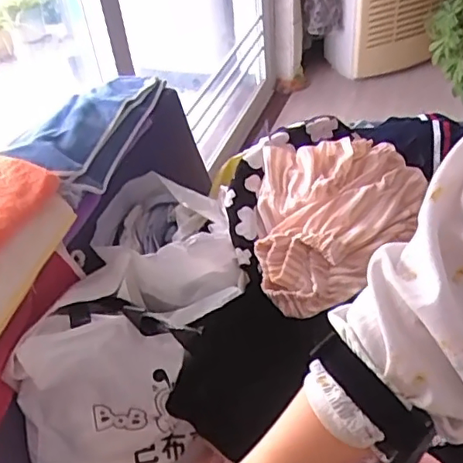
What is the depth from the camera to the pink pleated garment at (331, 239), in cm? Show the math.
Opposite edges: (325, 141), (325, 310)
Actual span parallel to the image plane: about 25.7 cm
Span in the image = 310 - 141 = 169 px
Focal length: about 570 px
Distance from the camera = focal length * actual span / span in the image = 570 * 25.7 / 169 = 86.7 cm
